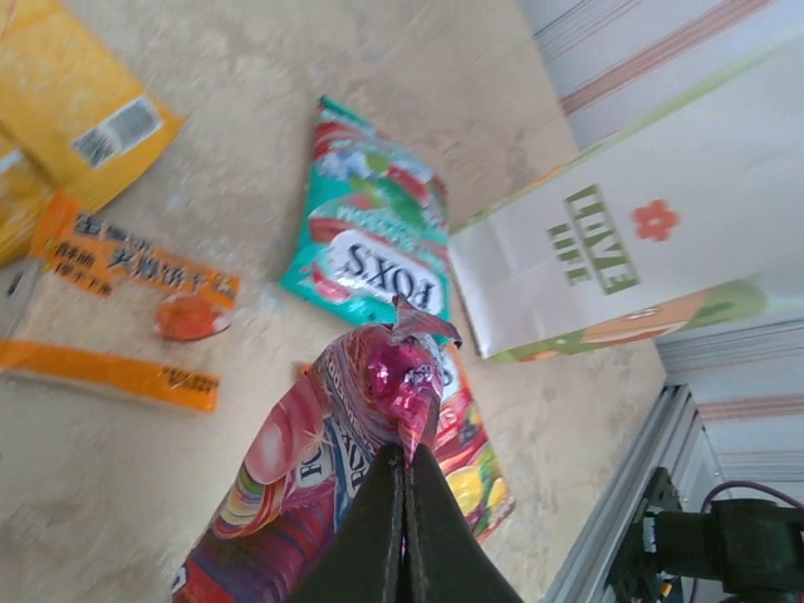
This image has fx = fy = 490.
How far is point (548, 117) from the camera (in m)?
0.655
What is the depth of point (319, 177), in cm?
31.7
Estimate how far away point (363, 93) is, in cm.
40.1
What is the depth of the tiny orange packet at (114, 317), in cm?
21.7
